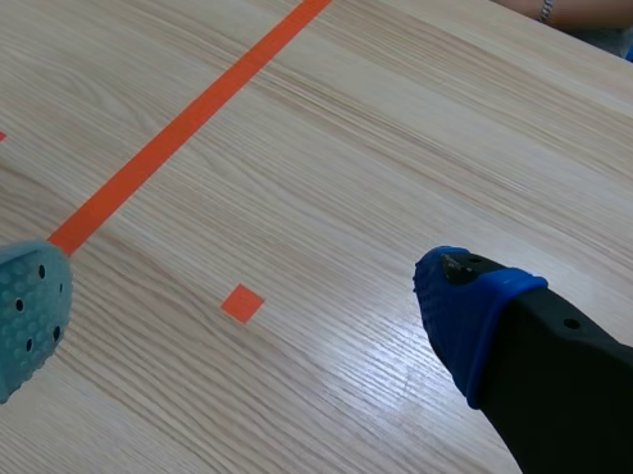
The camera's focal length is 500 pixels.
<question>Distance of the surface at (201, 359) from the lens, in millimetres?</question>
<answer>286mm.</answer>
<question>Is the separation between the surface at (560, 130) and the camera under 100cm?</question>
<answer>Yes.</answer>
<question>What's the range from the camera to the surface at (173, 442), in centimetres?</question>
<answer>26.1cm.</answer>
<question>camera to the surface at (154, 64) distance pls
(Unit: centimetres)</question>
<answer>39.7cm.</answer>
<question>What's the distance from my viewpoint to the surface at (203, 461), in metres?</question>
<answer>0.259m.</answer>
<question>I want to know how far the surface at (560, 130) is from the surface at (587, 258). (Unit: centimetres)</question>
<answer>12.2cm.</answer>
